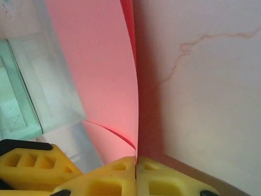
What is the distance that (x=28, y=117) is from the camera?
0.478 m

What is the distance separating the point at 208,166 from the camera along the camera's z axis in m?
0.077

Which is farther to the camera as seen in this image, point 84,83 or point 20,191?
point 84,83

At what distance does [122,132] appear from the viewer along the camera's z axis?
0.129 metres

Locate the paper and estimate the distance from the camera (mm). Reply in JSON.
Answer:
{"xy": [90, 43], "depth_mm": 122}

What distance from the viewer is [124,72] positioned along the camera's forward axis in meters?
0.103

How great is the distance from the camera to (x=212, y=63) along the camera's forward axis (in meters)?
0.061

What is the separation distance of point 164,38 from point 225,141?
0.132ft

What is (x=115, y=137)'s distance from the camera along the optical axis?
13.8cm

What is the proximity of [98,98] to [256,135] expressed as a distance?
0.101m

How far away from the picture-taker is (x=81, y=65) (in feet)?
0.482

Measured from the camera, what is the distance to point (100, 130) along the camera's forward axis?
15.8 cm

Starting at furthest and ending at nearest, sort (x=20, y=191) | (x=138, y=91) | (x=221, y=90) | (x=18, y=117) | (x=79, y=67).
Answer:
(x=18, y=117), (x=79, y=67), (x=20, y=191), (x=138, y=91), (x=221, y=90)

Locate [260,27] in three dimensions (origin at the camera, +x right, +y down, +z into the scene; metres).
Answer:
(0.030, -0.016, 0.047)

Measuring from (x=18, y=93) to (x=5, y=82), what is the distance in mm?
35

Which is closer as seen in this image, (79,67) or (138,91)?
(138,91)

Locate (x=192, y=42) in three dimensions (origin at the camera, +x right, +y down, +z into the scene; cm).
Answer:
(1.9, -1.7, 6.4)

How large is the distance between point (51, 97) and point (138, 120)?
0.201 metres
